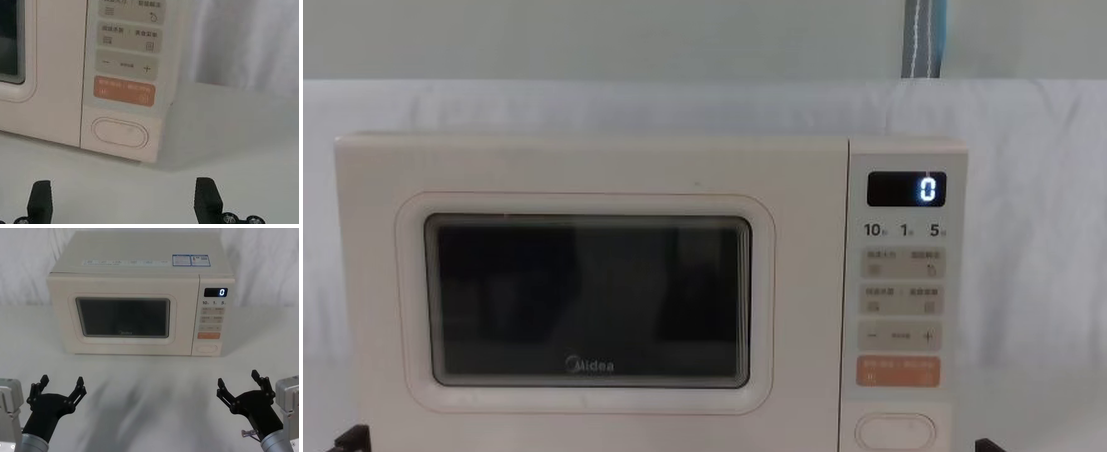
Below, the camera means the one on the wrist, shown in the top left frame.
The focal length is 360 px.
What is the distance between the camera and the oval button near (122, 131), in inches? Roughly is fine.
14
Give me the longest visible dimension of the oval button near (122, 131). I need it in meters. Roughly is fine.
0.06
